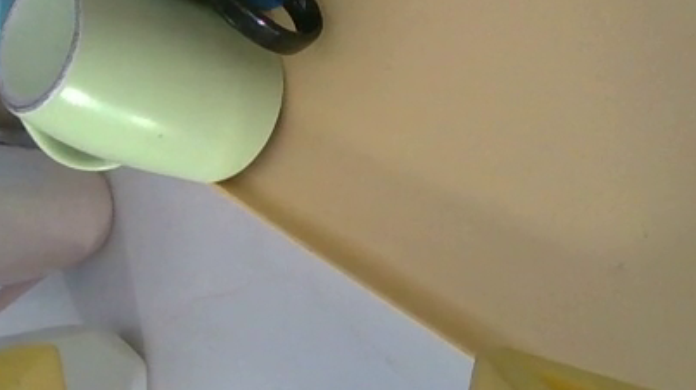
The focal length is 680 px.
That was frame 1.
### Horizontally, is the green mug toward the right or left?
Left.

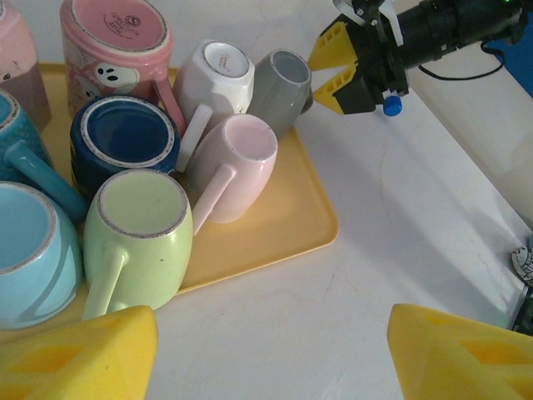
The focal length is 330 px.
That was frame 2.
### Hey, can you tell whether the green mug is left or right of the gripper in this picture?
Left.

